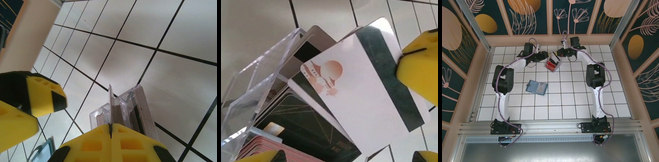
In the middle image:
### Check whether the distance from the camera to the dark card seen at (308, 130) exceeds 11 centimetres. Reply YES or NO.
YES.

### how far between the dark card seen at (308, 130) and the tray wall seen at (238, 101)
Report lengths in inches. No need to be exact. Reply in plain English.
The actual distance between the dark card seen at (308, 130) and the tray wall seen at (238, 101) is close to 2 inches.

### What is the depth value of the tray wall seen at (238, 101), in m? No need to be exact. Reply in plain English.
From the viewpoint of this photo, the tray wall seen at (238, 101) is 0.16 metres away.

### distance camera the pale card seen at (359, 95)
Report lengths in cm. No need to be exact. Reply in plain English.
The pale card seen at (359, 95) appears at a camera distance of 15 centimetres.

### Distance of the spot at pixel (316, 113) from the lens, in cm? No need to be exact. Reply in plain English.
The range from the camera to the spot at pixel (316, 113) is 16 centimetres.

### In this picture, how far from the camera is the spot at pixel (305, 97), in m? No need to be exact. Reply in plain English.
Measured from the camera, the spot at pixel (305, 97) is 0.15 metres away.

